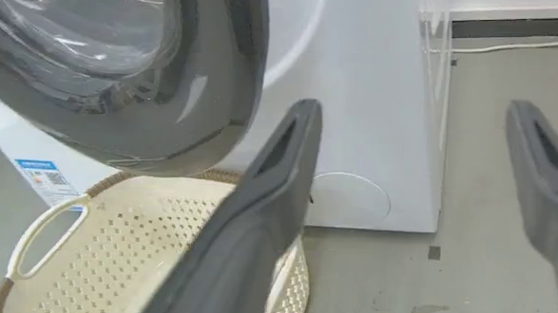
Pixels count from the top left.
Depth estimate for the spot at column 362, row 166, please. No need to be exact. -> 55 centimeters
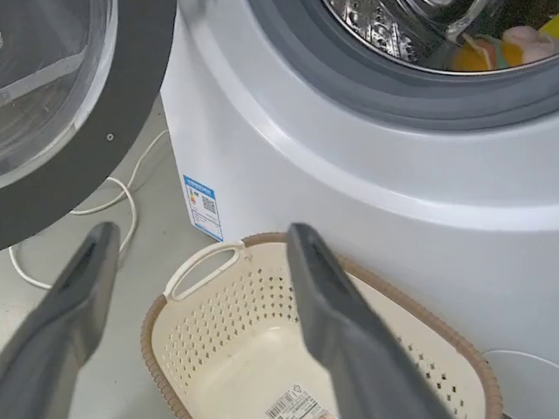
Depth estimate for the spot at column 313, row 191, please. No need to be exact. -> 47 centimeters
